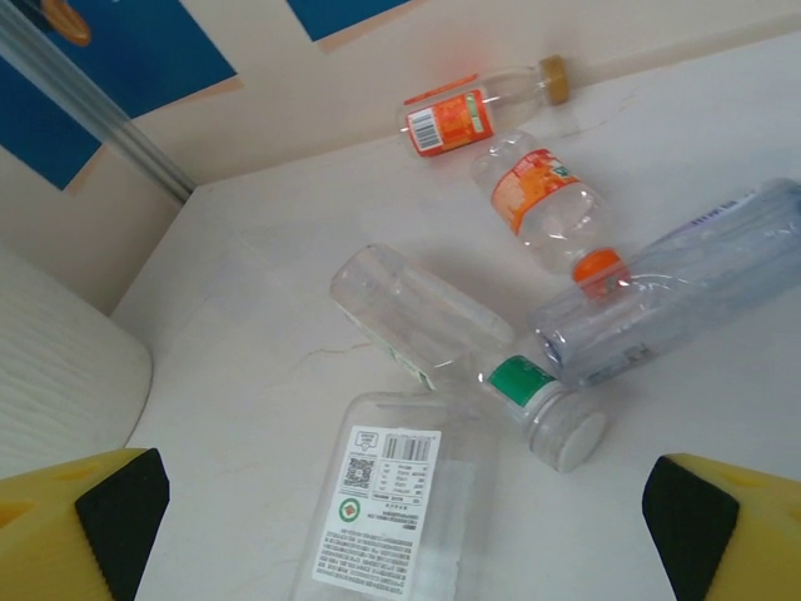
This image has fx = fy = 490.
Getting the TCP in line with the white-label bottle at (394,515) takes 0.4 cm left and 14.2 cm down.
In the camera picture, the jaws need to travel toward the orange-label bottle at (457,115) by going up.
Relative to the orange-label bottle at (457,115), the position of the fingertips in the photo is lower.
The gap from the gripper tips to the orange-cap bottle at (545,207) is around 27.7 cm.
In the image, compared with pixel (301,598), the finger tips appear higher.
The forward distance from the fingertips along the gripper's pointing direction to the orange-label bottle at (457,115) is 41.6 cm.
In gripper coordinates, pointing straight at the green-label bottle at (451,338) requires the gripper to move down.
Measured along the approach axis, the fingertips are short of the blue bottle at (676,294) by 17.5 cm.
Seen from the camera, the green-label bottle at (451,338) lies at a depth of 30.4 cm.
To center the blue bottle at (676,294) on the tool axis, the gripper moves 15.1 cm right and 4.6 cm down.
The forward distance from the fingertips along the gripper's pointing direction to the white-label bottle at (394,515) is 10.8 cm.
